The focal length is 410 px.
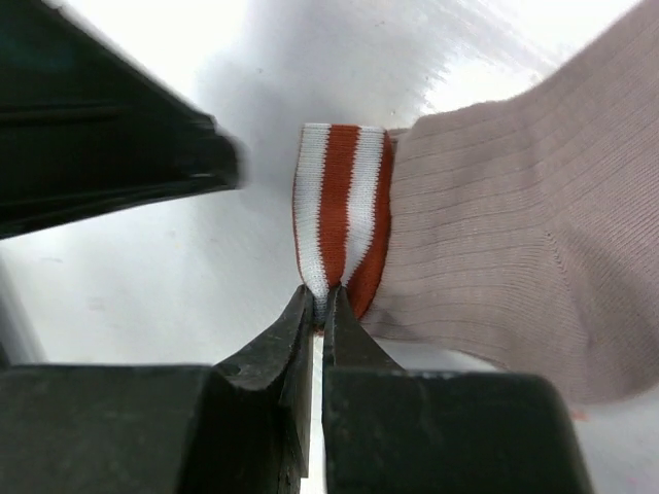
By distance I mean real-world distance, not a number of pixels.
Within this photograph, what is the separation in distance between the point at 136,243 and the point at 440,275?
0.179 m

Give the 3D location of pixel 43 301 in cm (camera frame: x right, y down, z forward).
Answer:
(-21.1, 4.0, 28.7)

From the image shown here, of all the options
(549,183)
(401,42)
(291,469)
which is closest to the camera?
(291,469)

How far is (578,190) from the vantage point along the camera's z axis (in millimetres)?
125

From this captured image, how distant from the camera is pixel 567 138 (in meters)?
0.126

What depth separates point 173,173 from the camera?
10.5 centimetres

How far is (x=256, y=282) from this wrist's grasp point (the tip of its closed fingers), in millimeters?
51

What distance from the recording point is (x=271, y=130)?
185 millimetres

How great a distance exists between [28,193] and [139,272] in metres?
0.151

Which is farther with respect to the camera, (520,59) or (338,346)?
(520,59)

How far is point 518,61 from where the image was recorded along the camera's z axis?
13.3cm

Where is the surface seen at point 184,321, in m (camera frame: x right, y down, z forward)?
(-0.081, 0.040, 0.213)

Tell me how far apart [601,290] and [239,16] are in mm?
193

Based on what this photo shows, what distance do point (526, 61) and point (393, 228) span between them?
0.071 metres

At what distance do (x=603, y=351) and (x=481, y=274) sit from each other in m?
0.042

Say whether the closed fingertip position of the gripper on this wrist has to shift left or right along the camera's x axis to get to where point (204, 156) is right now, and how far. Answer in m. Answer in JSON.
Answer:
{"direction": "left", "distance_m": 0.031}

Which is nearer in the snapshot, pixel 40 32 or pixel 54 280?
pixel 40 32

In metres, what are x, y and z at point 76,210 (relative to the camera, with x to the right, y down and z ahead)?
(-0.062, -0.008, 0.095)

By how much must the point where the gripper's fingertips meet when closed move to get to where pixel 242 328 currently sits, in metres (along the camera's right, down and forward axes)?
(-0.040, 0.022, 0.044)

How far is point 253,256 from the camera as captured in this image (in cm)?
18.9

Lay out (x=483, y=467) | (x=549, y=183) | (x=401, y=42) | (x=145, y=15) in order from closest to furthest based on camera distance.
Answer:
(x=483, y=467), (x=549, y=183), (x=401, y=42), (x=145, y=15)

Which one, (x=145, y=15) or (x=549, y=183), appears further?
(x=145, y=15)

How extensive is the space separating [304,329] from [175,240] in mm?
141

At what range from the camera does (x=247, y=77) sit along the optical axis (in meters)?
0.192

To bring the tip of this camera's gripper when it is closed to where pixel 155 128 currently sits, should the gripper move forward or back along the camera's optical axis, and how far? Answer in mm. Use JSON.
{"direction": "back", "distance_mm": 49}

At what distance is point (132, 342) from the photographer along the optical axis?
9.27 inches

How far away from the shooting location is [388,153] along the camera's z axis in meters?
0.144
